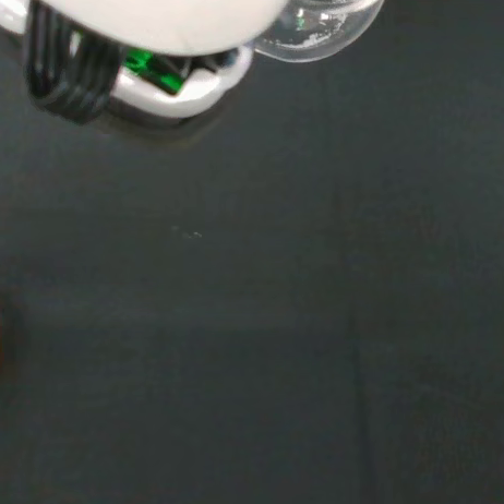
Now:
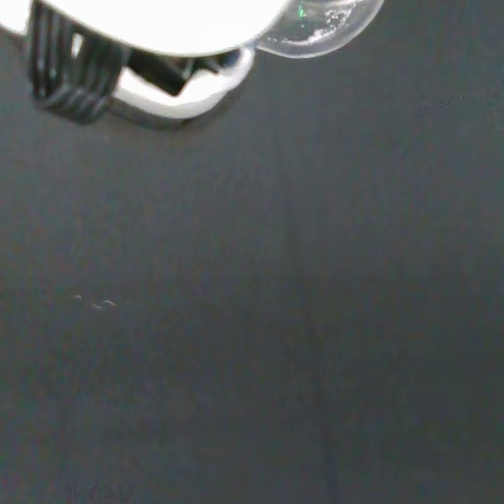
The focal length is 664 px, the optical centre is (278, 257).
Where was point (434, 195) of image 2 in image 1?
[451, 183]
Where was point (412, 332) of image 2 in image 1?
[429, 282]
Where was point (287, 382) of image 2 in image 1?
[331, 307]
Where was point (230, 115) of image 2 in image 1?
[294, 103]
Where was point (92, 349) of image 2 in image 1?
[184, 264]
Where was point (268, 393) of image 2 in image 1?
[316, 313]
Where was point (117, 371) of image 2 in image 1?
[202, 283]
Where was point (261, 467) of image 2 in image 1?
[309, 366]
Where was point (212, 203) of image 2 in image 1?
[277, 168]
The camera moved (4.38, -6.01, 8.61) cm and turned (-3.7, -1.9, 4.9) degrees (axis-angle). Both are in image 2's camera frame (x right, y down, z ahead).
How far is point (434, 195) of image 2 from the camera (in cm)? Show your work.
In image 1: (451, 183)
Lens distortion: small
Corrected for the turn = (451, 183) rotated by (3.7, 1.9, -4.9) degrees = (468, 123)
Parallax in y = 123 - 195 = -72 px
Pixels from centre = 123 - 257 = -134 px
Depth = (focal length * move down - pixels from centre * move ahead) / parallax = (664 * (-6.01) - (-134) * 8.61) / (-72) = (-3990.64 - (-1153.74)) / (-72) = -2836.9 / (-72) = 39.4 cm
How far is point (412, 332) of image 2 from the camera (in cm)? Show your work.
In image 1: (429, 282)
Lens distortion: small
Corrected for the turn = (429, 282) rotated by (3.7, 1.9, -4.9) degrees = (452, 225)
Parallax in y = 225 - 332 = -107 px
Pixels from centre = 225 - 257 = -32 px
Depth = (focal length * move down - pixels from centre * move ahead) / parallax = (664 * (-6.01) - (-32) * 8.61) / (-107) = (-3990.64 - (-275.52)) / (-107) = -3715.12 / (-107) = 34.7 cm
